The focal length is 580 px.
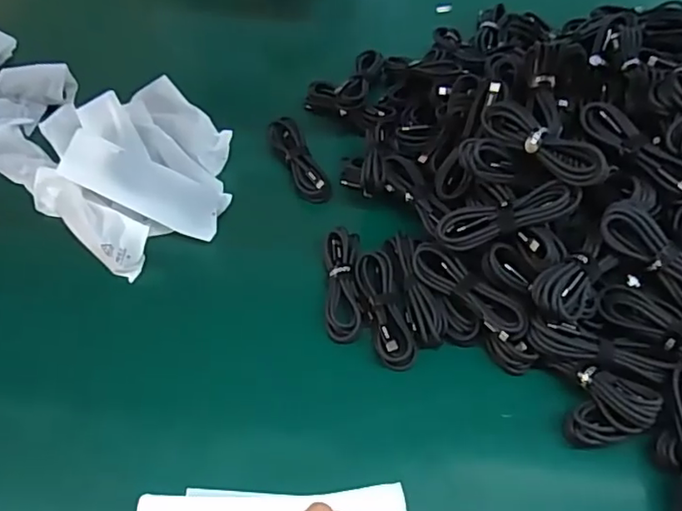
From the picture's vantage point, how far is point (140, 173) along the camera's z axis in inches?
22.24

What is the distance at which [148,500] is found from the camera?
384 mm

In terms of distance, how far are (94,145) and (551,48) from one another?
1.414 ft

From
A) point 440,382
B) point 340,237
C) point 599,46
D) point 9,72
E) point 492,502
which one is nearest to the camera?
point 492,502

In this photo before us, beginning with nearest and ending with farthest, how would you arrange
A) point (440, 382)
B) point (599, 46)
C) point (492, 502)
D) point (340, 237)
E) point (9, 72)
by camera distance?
point (492, 502)
point (440, 382)
point (340, 237)
point (599, 46)
point (9, 72)

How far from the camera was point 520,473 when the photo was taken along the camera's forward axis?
1.386ft

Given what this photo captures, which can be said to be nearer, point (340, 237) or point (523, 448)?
point (523, 448)

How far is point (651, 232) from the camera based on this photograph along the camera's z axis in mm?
442

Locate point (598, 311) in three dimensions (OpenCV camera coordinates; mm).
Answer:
(208, 47, 468)

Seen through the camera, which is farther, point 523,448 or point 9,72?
point 9,72

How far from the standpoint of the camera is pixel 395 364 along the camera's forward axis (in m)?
0.48

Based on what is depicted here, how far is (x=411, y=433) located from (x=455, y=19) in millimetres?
723

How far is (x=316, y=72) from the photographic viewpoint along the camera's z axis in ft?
3.16

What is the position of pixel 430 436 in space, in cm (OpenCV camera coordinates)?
(7.0, 14.4, 45.0)

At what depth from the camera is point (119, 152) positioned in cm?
56.6

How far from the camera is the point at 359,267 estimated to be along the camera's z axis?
52.2 cm

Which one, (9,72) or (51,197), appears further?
(9,72)

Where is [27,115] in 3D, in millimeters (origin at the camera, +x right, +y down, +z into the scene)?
(-357, -158, 665)

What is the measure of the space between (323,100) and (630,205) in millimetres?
352

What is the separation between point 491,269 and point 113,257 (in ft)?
1.11

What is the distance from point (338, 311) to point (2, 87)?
1.622 feet

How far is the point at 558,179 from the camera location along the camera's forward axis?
46.6cm
